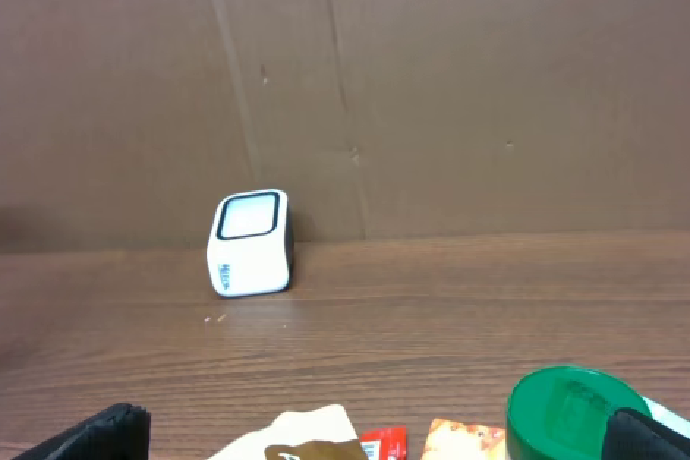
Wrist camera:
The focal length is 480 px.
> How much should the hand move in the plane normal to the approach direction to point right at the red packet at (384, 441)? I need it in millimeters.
It's 3 mm right and 175 mm down in the gripper's frame.
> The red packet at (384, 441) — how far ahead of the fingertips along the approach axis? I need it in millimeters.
Roughly 167 mm ahead of the tips.
